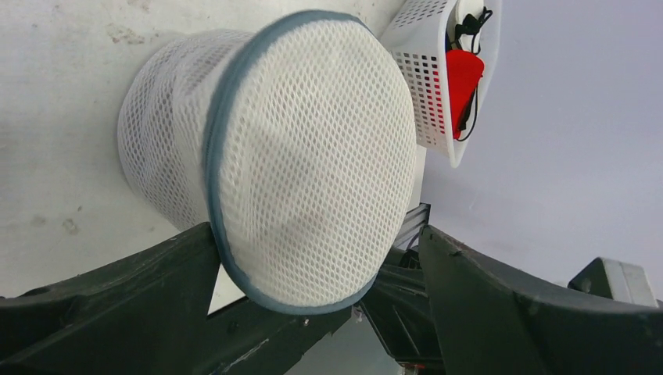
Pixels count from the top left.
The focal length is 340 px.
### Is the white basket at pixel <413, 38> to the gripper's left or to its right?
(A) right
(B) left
A

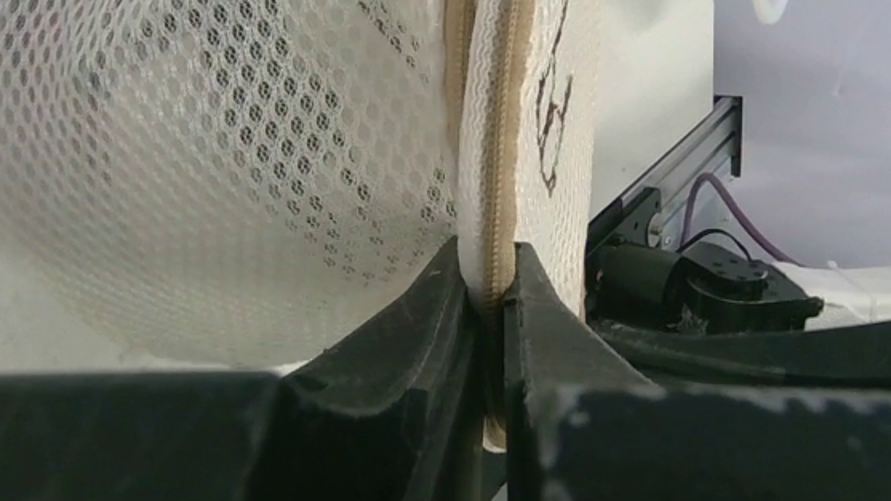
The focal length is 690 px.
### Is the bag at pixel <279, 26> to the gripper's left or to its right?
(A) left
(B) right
A

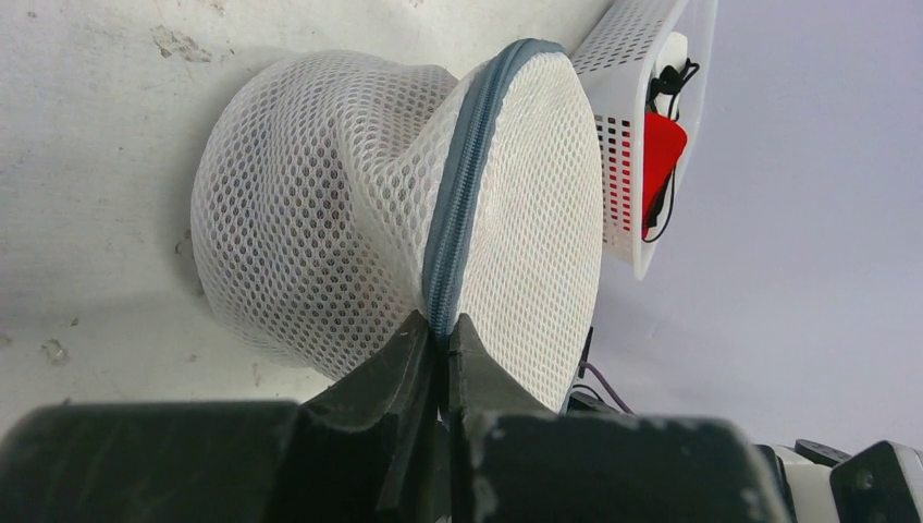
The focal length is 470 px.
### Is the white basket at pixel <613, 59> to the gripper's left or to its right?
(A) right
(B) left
A

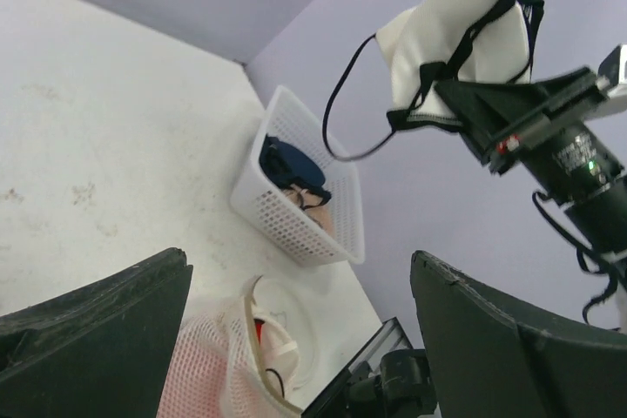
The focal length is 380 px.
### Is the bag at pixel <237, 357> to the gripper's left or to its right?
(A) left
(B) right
A

